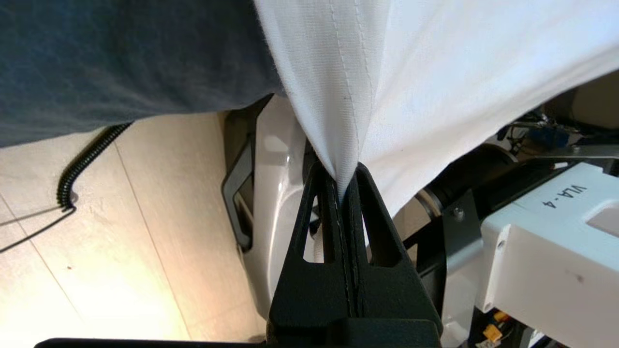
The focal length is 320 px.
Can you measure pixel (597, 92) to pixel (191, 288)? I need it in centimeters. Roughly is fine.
146 cm.
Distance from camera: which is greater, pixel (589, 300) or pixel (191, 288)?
Pixel (191, 288).
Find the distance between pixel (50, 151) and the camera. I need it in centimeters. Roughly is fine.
58 cm.
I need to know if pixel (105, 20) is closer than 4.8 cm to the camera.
No.
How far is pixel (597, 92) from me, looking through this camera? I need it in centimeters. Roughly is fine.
107 cm.
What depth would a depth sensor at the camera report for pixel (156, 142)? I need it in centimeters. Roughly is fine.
67 cm.
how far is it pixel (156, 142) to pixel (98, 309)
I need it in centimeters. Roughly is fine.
45 cm.
